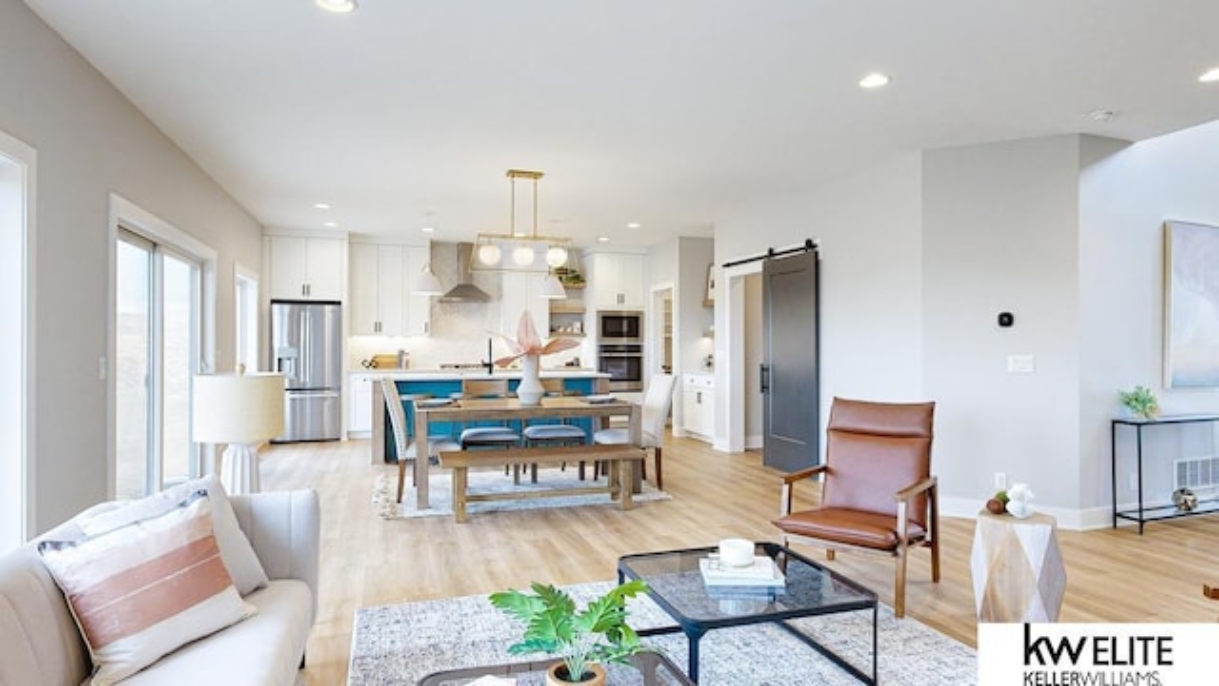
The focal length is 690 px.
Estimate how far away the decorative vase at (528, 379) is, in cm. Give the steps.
Edge pixels: (531, 354), (531, 404)
True span ≈ 39.2 cm
Apparent span = 404 − 354 = 50 px
Distance = focal length × true span ÷ apparent span = 690 × 39.2 ÷ 50 = 541.0 cm
